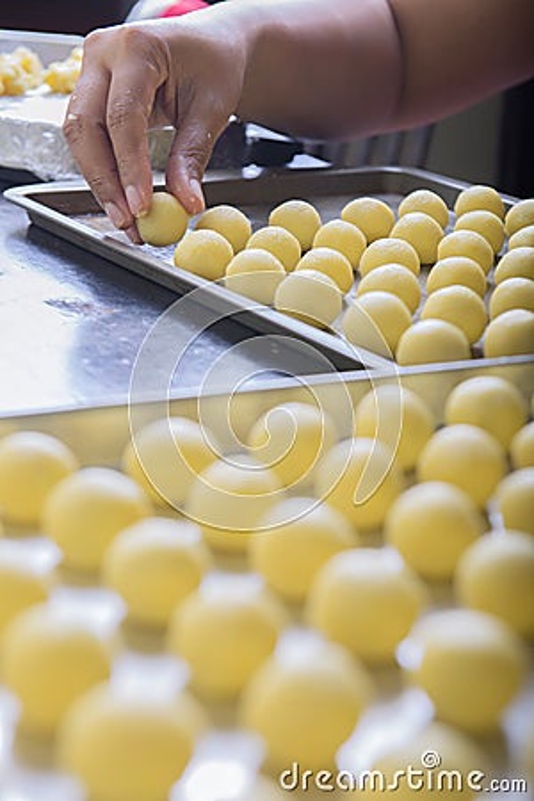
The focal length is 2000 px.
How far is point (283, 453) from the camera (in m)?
0.560
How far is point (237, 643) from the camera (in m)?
0.451
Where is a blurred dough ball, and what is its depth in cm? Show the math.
Location: (307, 703)
Endpoints: (267, 764), (346, 652)
Size in the image = √((346 - 267)² + (764 - 652)²) = 137 px
Actual size ≈ 2.9 cm
Depth = focal length × actual size / size in the image = 2000 × 2.9 / 137 = 42.3 cm
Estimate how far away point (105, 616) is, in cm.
48.4
